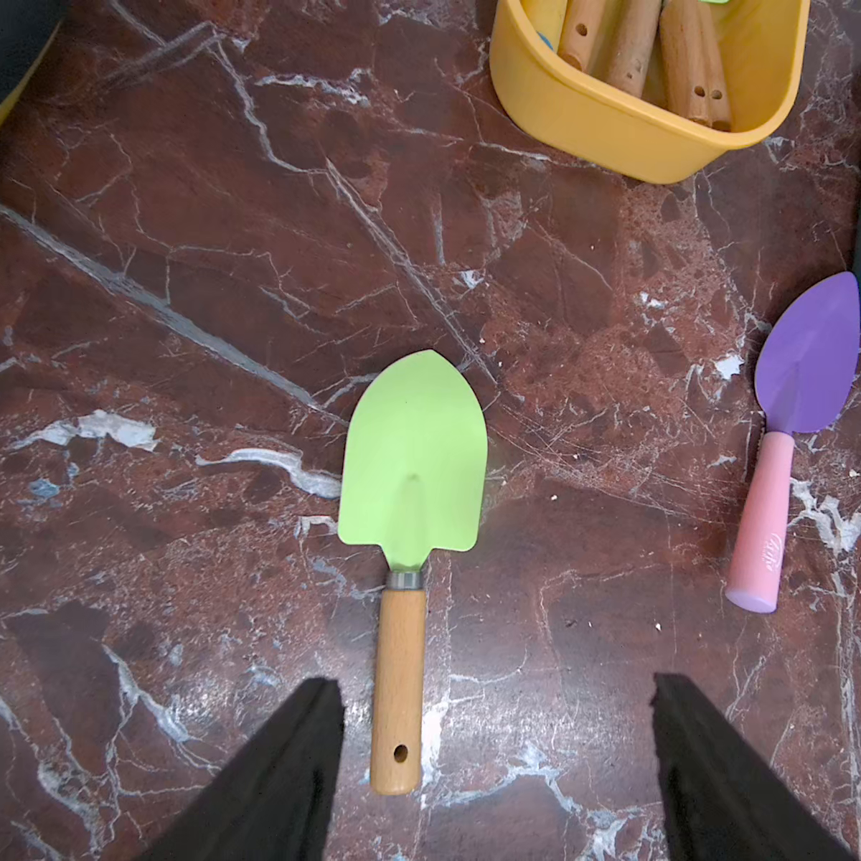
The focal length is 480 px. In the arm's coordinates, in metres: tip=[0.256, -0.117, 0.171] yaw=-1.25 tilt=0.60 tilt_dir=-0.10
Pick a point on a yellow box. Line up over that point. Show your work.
Yellow box: at (566, 109)
Spot straight below the gripper: (410, 559)
Gap right in the image ~ 0.070 m
Gap up in the image ~ 0.208 m
Image right, in the arm's axes = (cos(yaw), sin(yaw)) = (cos(-1.25), sin(-1.25)) = (0.315, -0.949)
Image up, in the arm's axes = (-sin(yaw), cos(yaw)) = (0.949, 0.315)
Move = gap right * image right + gap up * image up = 0.070 * (0.315, -0.949) + 0.208 * (0.949, 0.315) = (0.219, -0.001) m
New position = tip + move = (0.256, -0.117) + (0.219, -0.001) = (0.475, -0.118) m
Distance to move = sqrt(0.219**2 + (-0.001)**2) = 0.219 m
Lined up already (within 0.02 m)? 0.219 >= 0.02, so no
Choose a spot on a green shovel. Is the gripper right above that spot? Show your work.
Green shovel: at (418, 432)
Spot straight below the gripper: (410, 559)
Gap right in the image ~ 0.004 m
Gap up in the image ~ 0.060 m
Image right, in the arm's axes = (cos(yaw), sin(yaw)) = (cos(-1.25), sin(-1.25)) = (0.315, -0.949)
Image up, in the arm's axes = (-sin(yaw), cos(yaw)) = (0.949, 0.315)
Move = gap right * image right + gap up * image up = 0.004 * (0.315, -0.949) + 0.060 * (0.949, 0.315) = (0.058, 0.015) m
New position = tip + move = (0.256, -0.117) + (0.058, 0.015) = (0.314, -0.102) m
Distance to move = sqrt(0.058**2 + 0.015**2) = 0.060 m
Lined up (within 0.02 m)? 0.060 >= 0.02, so no
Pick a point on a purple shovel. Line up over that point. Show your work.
Purple shovel: at (806, 366)
Spot straight below the gripper: (410, 559)
Gap right in the image ~ 0.256 m
Gap up in the image ~ 0.105 m
Image right, in the arm's axes = (cos(yaw), sin(yaw)) = (cos(-1.25), sin(-1.25)) = (0.315, -0.949)
Image up, in the arm's axes = (-sin(yaw), cos(yaw)) = (0.949, 0.315)
Move = gap right * image right + gap up * image up = 0.256 * (0.315, -0.949) + 0.105 * (0.949, 0.315) = (0.180, -0.210) m
New position = tip + move = (0.256, -0.117) + (0.180, -0.210) = (0.436, -0.327) m
Distance to move = sqrt(0.180**2 + (-0.210)**2) = 0.277 m
Lined up already (within 0.02 m)? 0.277 >= 0.02, so no
